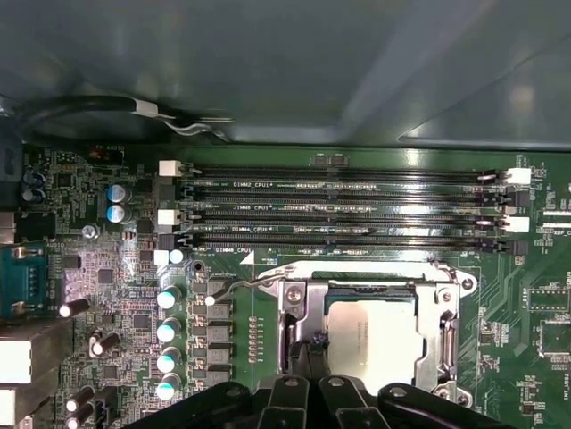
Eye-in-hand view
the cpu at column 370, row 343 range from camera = 16 centimetres
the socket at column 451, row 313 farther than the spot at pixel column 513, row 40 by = 9 centimetres
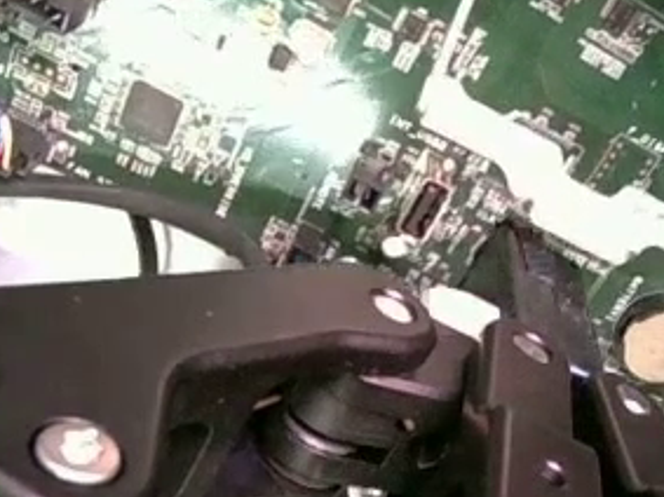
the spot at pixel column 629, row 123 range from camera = 19 centimetres
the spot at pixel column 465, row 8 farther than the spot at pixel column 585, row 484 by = 9 centimetres
